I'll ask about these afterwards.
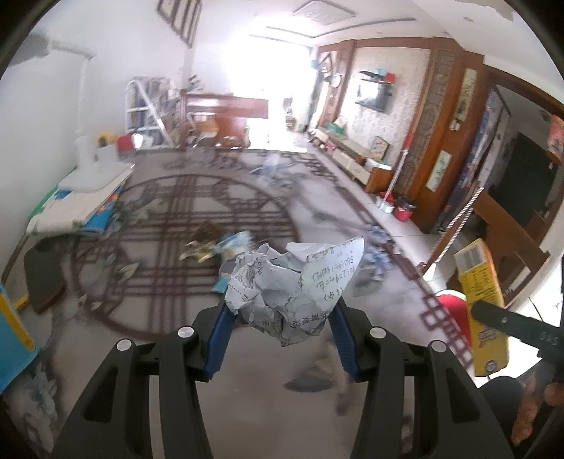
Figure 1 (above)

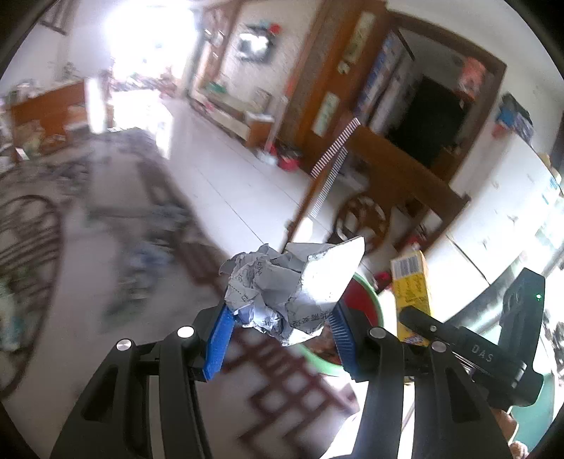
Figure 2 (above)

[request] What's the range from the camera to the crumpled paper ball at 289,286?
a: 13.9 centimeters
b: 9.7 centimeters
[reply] b
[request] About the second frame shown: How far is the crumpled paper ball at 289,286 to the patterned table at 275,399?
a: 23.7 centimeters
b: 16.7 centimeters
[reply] b
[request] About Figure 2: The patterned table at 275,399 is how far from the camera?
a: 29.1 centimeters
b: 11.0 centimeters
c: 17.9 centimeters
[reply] c
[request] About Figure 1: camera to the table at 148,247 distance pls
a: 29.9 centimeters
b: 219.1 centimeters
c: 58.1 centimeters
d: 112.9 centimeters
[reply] a
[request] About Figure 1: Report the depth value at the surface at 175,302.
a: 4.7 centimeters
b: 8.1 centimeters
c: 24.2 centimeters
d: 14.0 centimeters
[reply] c
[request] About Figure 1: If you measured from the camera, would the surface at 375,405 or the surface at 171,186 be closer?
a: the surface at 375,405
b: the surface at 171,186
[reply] a
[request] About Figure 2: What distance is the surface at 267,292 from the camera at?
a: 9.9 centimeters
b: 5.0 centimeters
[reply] a
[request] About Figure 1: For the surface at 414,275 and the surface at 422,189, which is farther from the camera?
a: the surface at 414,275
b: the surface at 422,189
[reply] b
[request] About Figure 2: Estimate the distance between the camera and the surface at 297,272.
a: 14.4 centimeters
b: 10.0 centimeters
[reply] b
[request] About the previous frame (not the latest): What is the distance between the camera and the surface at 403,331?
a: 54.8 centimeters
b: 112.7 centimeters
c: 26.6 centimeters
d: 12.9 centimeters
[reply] c
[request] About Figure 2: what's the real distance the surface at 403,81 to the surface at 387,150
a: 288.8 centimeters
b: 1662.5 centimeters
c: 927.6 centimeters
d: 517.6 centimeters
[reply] a
